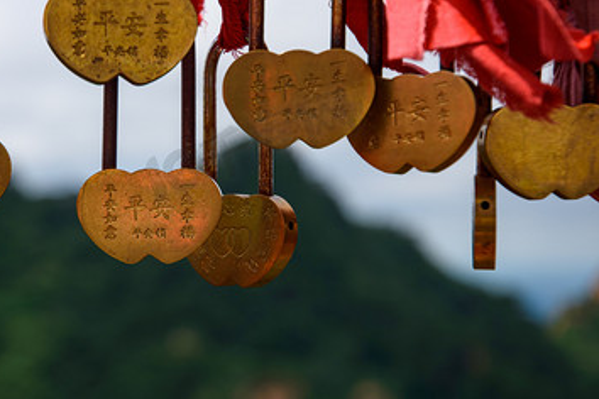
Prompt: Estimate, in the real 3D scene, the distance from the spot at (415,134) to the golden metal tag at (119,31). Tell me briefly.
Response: Looks like 4.3 inches.

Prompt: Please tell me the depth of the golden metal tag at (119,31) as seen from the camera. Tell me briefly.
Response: 21.0 inches or so.

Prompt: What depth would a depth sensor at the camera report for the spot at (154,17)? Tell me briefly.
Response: Depth: 21.0 inches.

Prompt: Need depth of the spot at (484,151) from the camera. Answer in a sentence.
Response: It's 20.1 inches away.

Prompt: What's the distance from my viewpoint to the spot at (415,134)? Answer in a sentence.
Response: I'd estimate 20.4 inches.

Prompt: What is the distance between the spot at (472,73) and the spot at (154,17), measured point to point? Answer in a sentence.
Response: I get 4.5 inches.

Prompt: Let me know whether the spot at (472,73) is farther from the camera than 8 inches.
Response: yes

